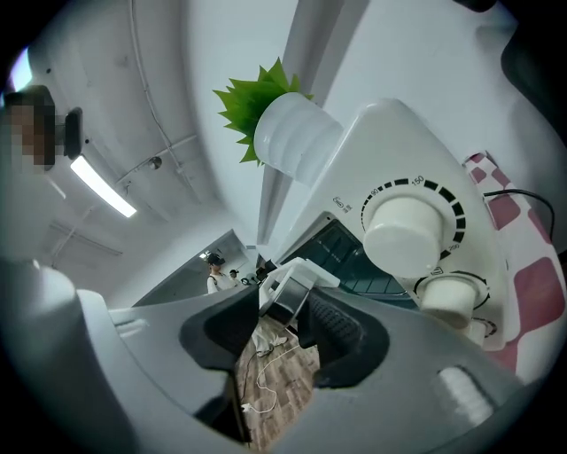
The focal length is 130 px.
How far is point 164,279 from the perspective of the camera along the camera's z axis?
2.110 metres

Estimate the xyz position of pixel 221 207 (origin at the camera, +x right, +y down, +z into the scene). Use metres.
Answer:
(-1.497, -0.392, 3.046)

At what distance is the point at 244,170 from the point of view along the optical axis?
1146 millimetres

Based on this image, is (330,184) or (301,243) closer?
(330,184)

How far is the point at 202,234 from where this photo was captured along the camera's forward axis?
2.677m

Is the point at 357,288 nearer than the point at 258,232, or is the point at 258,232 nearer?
the point at 357,288

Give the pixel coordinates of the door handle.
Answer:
(287,290)

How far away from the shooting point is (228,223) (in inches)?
113.93

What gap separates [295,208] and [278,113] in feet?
3.676

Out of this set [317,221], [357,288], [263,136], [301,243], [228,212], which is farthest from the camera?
[228,212]

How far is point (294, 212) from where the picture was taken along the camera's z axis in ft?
4.173

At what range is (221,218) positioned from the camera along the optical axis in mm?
2913

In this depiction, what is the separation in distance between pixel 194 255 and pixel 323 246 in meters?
2.906

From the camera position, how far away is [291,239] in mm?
170

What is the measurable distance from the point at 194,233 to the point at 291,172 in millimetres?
3212

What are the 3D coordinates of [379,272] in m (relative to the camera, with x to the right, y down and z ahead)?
(0.205, 0.106, 0.240)

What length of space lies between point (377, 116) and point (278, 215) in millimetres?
1548

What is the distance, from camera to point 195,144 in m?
1.751
